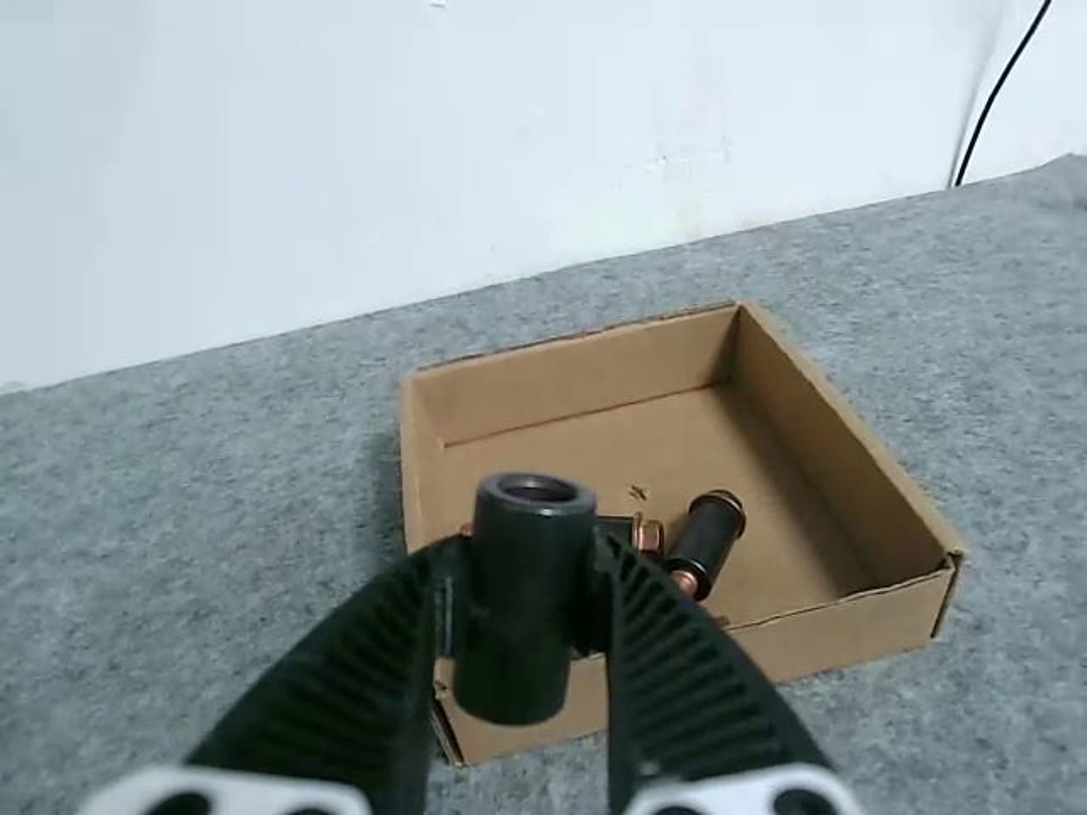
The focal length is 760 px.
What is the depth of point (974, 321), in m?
0.375
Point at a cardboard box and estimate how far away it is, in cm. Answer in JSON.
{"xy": [663, 411], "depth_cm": 34.0}
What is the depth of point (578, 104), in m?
0.426
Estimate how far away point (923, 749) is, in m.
0.207
